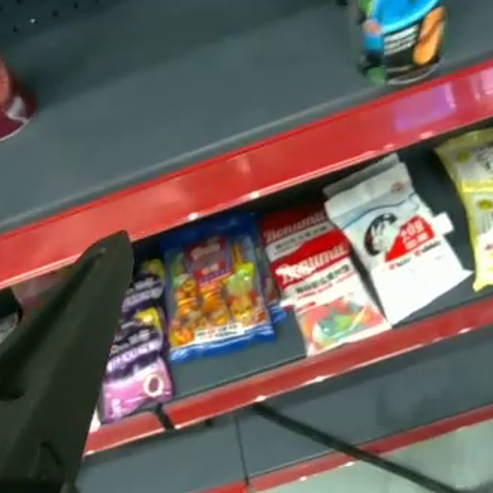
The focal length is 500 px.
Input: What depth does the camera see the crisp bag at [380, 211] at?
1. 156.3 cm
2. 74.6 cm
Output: 2.
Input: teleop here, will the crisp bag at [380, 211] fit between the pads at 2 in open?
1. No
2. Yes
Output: 1.
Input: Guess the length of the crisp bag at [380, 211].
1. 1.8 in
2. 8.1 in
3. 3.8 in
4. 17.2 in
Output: 2.
